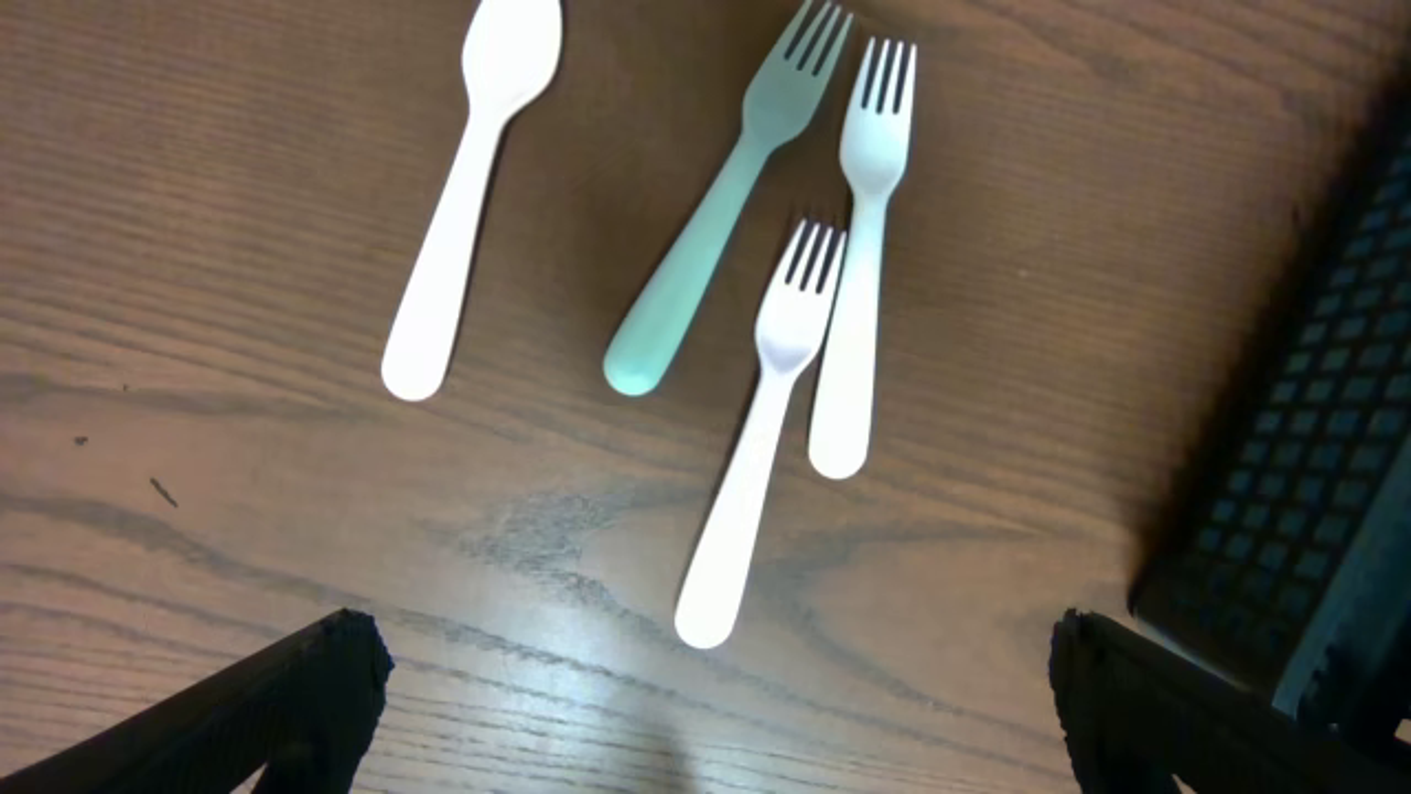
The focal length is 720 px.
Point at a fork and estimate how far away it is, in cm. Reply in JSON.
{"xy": [790, 327], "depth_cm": 26.6}
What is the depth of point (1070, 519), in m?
0.278
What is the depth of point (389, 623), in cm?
26.1
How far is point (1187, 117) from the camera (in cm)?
28.1
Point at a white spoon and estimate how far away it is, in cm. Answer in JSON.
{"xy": [501, 34], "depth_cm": 25.7}
